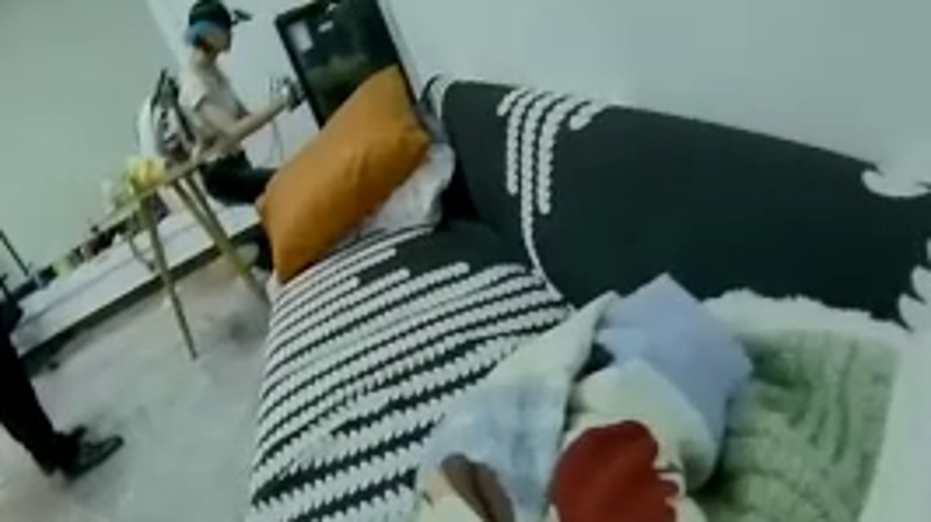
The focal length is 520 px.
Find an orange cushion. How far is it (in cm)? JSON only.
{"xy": [372, 141], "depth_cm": 104.1}
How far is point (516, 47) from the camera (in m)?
0.78
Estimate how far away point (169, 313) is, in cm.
232.8
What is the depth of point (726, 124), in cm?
40.9
